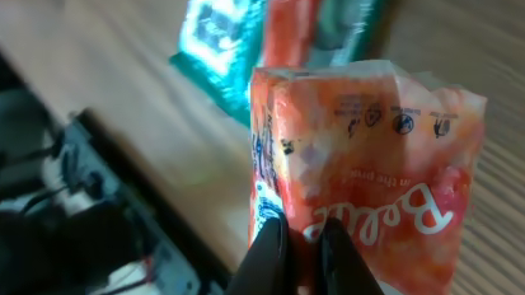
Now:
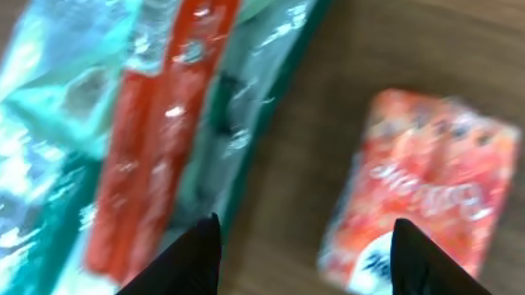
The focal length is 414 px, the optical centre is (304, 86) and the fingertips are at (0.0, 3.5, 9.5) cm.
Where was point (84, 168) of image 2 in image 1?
[265, 0]
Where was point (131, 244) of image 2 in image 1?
[288, 55]
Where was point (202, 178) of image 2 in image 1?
[340, 13]
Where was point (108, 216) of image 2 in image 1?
[273, 33]
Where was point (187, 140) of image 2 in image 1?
out of view
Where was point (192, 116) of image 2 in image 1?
out of view
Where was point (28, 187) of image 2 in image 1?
[233, 10]
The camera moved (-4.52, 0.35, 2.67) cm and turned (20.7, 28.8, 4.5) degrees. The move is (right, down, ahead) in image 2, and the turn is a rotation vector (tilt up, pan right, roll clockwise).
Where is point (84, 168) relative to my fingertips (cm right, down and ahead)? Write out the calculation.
Match in image 1: (265, 0)
Lens distortion: small
With the camera's turn undone = (265, 0) rotated by (-20.7, -28.8, -4.5) degrees = (20, 166)
Parallax in x = 20 - 84 = -64 px
Pixels from centre = 20 - 304 = -284 px
Depth = (focal length · move right - pixels from centre · move ahead) / parallax = (414 · (-4.52) - (-284) · 2.67) / (-64) = (-1871.28 - (-758.28)) / (-64) = -1113 / (-64) = 17.4 cm
Right of the camera = (x - centre x) · depth / focal length = (84 - 304) · 17.4 / 414 = -9.2 cm
Down from the camera = (y - centre y) · depth / focal length = (168 - 86) · 17.4 / 414 = 3.4 cm
Offset = (right, down, depth) - fingertips = (-9.2, 3.4, 17.4) - (0.0, 3.5, 9.5) = (-9.2, -0.1, 7.9) cm
Is that point where the fingertips would close? no
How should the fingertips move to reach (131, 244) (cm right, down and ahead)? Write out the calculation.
Match in image 1: (288, 55)
Lens distortion: small
With the camera's turn undone = (288, 55) rotated by (-20.7, -28.8, -4.5) degrees = (50, 231)
Parallax in x = 50 - 131 = -81 px
Pixels from centre = 50 - 304 = -254 px
Depth = (focal length · move right - pixels from centre · move ahead) / parallax = (414 · (-4.52) - (-254) · 2.67) / (-81) = (-1871.28 - (-678.18)) / (-81) = -1193.1 / (-81) = 14.7 cm
Right of the camera = (x - centre x) · depth / focal length = (131 - 304) · 14.7 / 414 = -6.1 cm
Down from the camera = (y - centre y) · depth / focal length = (244 - 86) · 14.7 / 414 = 5.6 cm
Offset = (right, down, depth) - fingertips = (-6.1, 5.6, 14.7) - (0.0, 3.5, 9.5) = (-6.1, 2.1, 5.2) cm
Is that point where the fingertips would close? no
